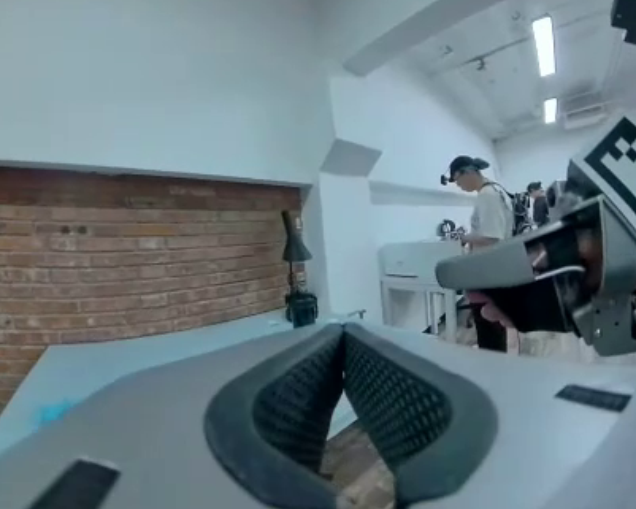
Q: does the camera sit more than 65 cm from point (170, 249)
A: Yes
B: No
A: A
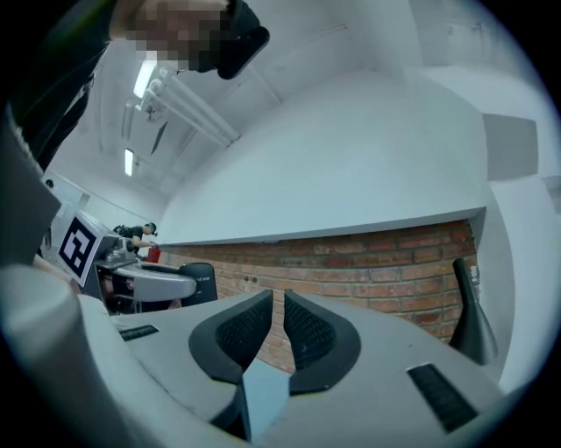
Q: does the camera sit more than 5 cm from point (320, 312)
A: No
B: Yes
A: B
